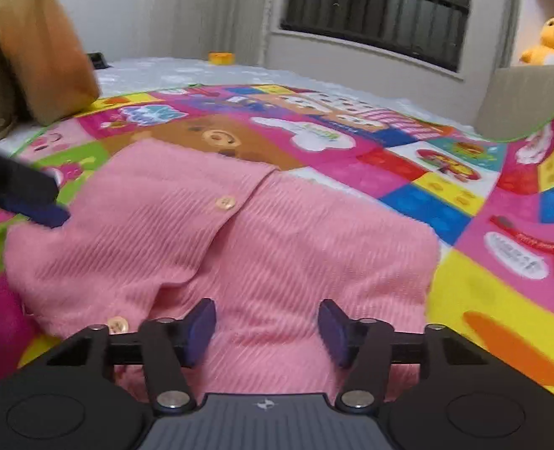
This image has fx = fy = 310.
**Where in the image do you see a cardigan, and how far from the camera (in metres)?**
(219, 243), 0.164 m

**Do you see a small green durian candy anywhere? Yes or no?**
No

